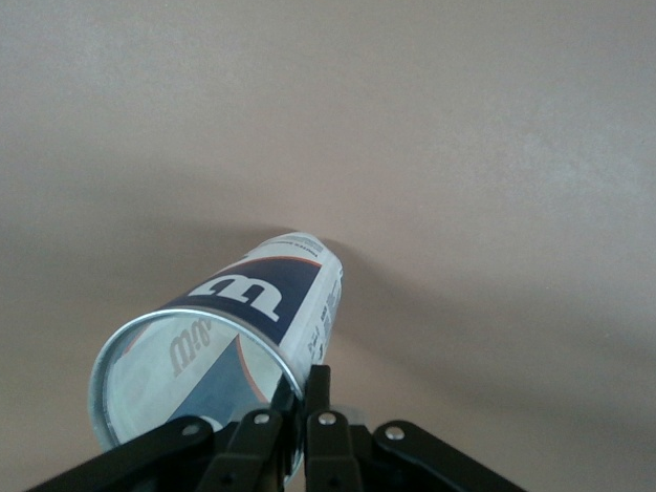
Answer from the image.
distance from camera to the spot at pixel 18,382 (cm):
39
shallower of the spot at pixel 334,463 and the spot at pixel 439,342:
spot at pixel 334,463
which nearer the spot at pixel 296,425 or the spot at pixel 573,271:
spot at pixel 296,425
